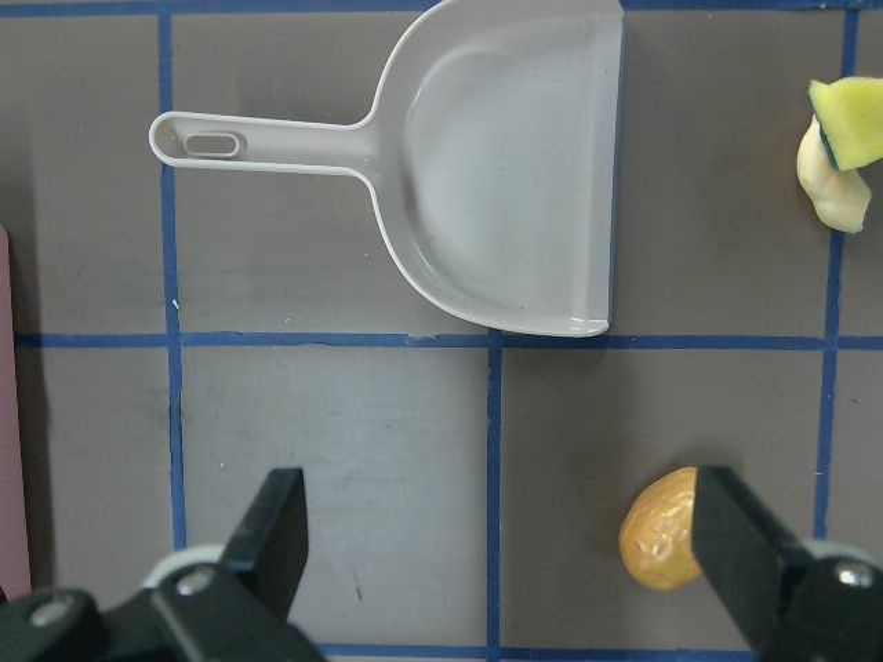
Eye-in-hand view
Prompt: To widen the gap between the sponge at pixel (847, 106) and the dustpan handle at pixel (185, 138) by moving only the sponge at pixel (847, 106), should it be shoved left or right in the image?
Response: Right

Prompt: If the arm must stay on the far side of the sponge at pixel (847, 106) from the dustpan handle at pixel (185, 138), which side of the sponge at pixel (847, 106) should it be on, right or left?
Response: Right

